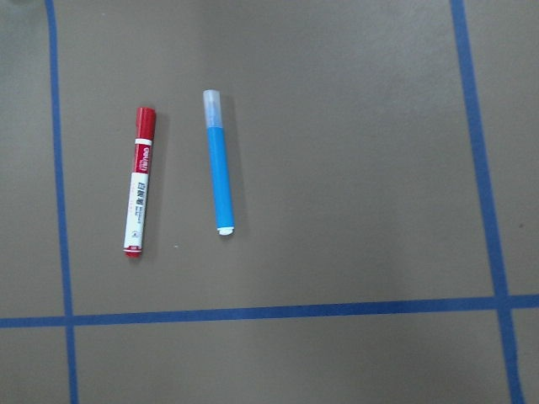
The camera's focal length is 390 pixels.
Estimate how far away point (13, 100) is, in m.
0.432
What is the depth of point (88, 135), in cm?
40.3
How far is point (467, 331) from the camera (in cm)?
29.9
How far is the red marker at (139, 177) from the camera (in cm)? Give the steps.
True span ≈ 14.3 cm
Opposite edges: (132, 257), (146, 108)
Span in the image = √((146 - 132)² + (257 - 108)²) = 150 px
Depth = focal length · true span / span in the image = 390 · 14.3 / 150 = 37.2 cm
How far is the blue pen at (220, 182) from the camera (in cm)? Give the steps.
True span ≈ 13.5 cm
Opposite edges: (211, 89), (226, 235)
Span in the image = √((226 - 211)² + (235 - 89)²) = 147 px
Depth = focal length · true span / span in the image = 390 · 13.5 / 147 = 35.8 cm
